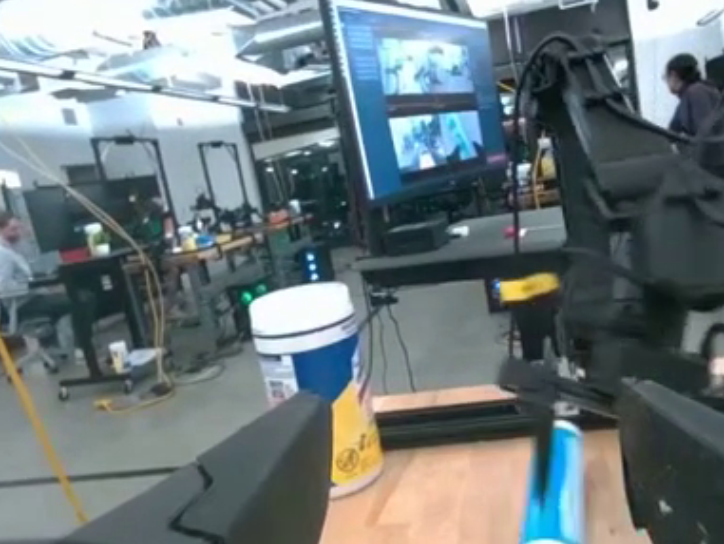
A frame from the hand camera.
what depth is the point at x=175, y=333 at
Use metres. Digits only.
4.649

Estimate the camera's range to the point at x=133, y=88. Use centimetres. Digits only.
563.7

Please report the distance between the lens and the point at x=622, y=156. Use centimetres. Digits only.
45.1

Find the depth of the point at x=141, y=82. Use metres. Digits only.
5.687

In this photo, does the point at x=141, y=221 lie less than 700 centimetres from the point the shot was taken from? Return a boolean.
True

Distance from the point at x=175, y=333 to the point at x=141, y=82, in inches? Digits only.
96.3

